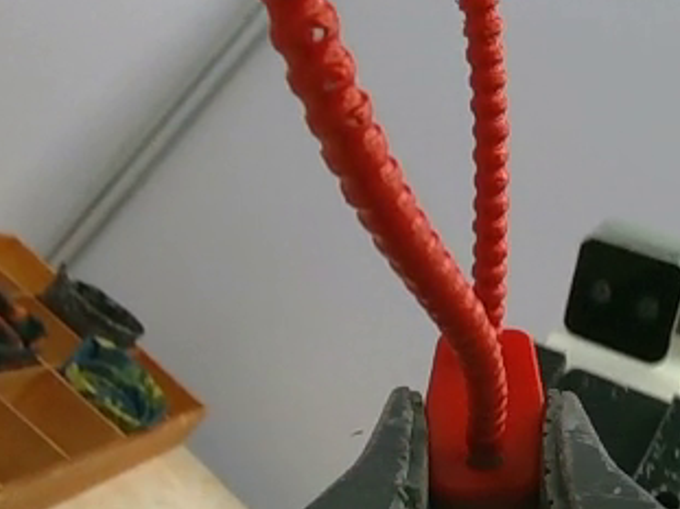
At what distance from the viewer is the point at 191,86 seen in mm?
978

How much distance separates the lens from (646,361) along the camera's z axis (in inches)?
11.48

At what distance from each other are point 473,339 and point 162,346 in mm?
880

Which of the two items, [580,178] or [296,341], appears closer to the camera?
[580,178]

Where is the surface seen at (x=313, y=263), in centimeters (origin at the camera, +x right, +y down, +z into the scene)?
(-2.5, 1.0, 91.6)

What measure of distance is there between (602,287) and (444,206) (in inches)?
23.13

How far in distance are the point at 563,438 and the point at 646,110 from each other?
78.6cm

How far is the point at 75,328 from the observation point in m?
0.795

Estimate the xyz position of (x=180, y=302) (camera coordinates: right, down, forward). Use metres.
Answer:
(-0.167, 0.053, 0.959)

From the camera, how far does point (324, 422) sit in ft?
2.891

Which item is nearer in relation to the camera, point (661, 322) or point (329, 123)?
point (329, 123)

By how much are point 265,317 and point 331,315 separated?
0.072 m

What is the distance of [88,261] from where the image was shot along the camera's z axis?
100.7cm

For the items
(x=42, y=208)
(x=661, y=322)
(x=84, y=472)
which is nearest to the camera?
(x=661, y=322)

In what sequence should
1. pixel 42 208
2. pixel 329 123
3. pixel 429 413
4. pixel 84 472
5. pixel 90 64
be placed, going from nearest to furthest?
pixel 329 123 < pixel 429 413 < pixel 84 472 < pixel 90 64 < pixel 42 208

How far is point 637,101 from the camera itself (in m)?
0.831

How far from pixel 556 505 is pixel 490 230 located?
4.6 centimetres

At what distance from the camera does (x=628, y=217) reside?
0.814 metres

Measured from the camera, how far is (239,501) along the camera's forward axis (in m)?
0.846

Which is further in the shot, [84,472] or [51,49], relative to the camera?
[51,49]

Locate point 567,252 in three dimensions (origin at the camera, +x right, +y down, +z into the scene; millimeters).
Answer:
(226, -2, 829)

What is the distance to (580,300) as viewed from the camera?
30.3 centimetres
